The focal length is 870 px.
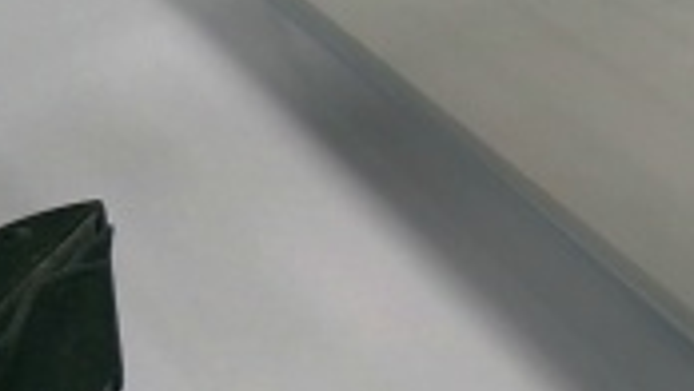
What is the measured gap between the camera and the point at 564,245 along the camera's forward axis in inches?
11.66

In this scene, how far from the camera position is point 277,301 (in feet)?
0.963

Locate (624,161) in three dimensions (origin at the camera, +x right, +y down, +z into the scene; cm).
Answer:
(9.8, -1.2, 29.9)

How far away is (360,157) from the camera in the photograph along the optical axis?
0.336 m

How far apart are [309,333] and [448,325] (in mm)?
45

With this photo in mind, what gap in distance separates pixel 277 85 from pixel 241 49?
3.2 centimetres

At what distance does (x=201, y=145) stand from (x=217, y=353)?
0.099 m

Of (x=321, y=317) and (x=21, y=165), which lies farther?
(x=21, y=165)

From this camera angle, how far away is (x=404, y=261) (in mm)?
300

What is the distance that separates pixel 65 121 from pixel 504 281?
0.645ft

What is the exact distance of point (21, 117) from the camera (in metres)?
0.373

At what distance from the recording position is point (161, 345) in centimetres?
28.7

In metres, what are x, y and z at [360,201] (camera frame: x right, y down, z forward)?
(0.006, 0.002, 0.320)

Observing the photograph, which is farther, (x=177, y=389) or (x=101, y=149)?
(x=101, y=149)

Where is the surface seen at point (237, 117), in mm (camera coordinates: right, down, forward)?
(-44, -32, 359)

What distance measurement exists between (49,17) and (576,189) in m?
0.267

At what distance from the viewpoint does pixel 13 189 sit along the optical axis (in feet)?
1.126

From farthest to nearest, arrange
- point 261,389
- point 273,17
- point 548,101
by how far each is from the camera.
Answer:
point 273,17
point 548,101
point 261,389

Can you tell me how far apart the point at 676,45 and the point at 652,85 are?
2.7 cm

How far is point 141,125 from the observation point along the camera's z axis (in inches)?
14.23

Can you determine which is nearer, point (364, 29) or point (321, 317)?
point (321, 317)

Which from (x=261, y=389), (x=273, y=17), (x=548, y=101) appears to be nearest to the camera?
(x=261, y=389)

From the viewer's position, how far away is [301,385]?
0.890ft
